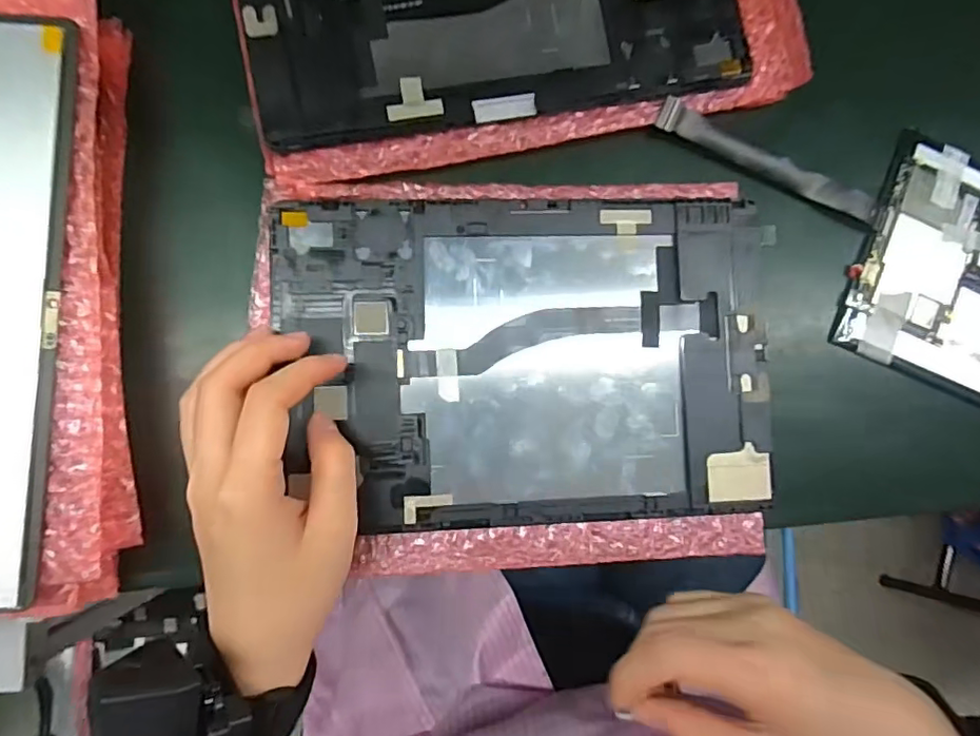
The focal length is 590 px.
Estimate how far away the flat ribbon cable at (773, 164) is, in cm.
31.3
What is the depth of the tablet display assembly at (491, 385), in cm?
29.7
